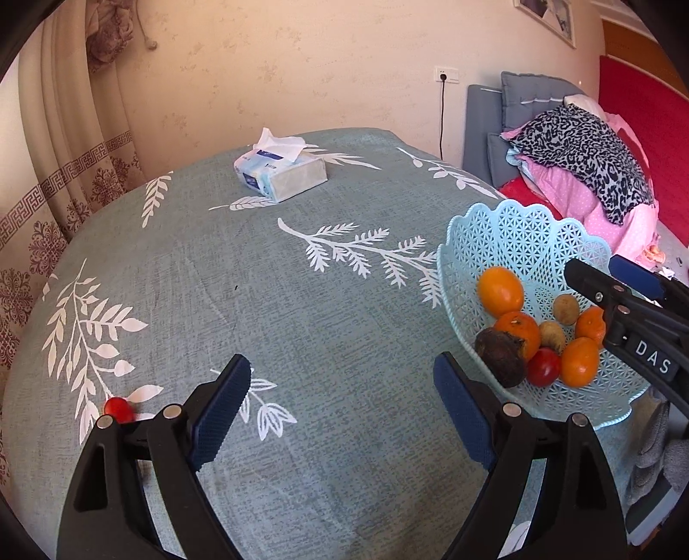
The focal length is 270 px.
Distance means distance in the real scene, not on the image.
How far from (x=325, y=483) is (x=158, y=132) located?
48.33 inches

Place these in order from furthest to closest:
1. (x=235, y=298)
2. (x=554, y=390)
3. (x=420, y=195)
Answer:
(x=420, y=195) → (x=235, y=298) → (x=554, y=390)

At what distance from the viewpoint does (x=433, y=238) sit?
0.275 metres

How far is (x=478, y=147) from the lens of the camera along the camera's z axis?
49.70 inches

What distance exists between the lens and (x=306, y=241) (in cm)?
27.9

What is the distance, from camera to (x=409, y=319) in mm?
203

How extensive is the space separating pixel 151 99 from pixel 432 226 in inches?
45.54

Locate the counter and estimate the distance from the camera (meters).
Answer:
(301,302), 0.222 meters

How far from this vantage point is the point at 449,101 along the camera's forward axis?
115.1 cm

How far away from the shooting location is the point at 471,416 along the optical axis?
0.071 meters

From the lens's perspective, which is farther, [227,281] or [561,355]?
[227,281]

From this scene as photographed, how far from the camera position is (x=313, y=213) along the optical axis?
31.5cm

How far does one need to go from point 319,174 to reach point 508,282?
0.945ft

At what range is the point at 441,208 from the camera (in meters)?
0.313

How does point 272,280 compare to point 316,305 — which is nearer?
point 316,305

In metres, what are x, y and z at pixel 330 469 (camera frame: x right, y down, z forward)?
(-0.008, 0.111, 0.126)

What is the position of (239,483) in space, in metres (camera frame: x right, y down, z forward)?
(-0.064, 0.124, 0.117)

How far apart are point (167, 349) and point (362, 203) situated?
0.909 feet
